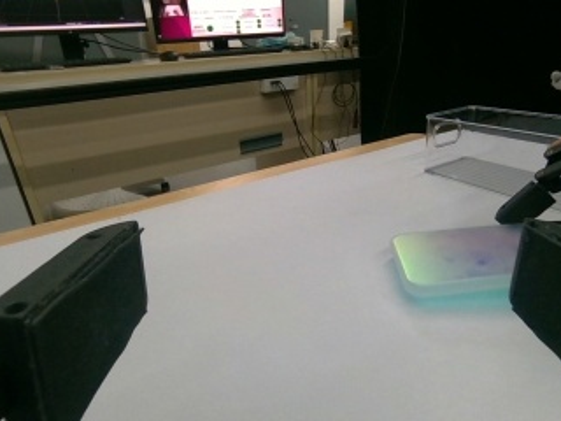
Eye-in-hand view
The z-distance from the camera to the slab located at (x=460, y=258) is 27 centimeters.
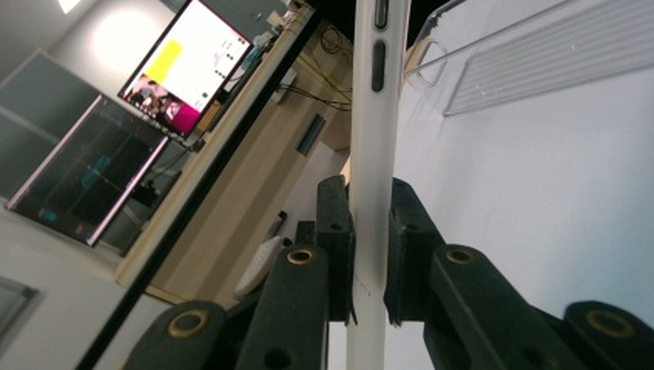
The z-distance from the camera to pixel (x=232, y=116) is 137 centimeters.
